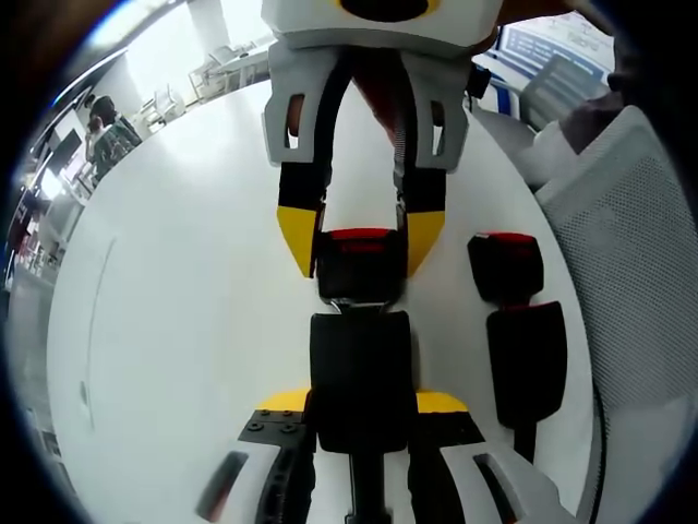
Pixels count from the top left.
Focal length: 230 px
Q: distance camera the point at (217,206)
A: 7.4 inches
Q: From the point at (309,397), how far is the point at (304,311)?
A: 2.6 inches
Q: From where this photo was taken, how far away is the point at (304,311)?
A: 5.8 inches
